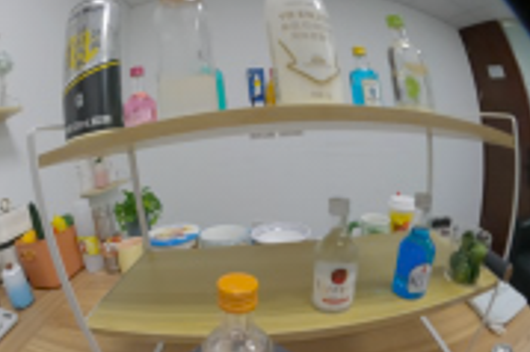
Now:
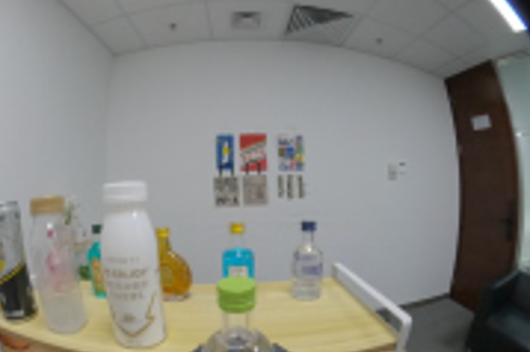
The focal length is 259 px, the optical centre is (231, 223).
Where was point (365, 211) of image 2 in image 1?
[397, 144]
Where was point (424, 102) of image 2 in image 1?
[442, 47]
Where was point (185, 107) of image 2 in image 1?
[210, 45]
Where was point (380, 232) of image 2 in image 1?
[412, 166]
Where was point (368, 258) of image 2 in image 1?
[402, 192]
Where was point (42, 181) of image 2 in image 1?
hidden
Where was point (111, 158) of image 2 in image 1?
hidden
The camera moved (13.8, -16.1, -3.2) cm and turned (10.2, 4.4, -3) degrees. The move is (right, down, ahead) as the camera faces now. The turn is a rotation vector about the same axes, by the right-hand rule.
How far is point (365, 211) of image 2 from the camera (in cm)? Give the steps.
In image 1: (397, 144)
Lens distortion: too large to triangulate
Depth by eye ≈ 200.9 cm
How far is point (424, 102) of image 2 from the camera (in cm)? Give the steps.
In image 1: (442, 47)
Lens distortion: too large to triangulate
Depth by eye ≈ 185.1 cm
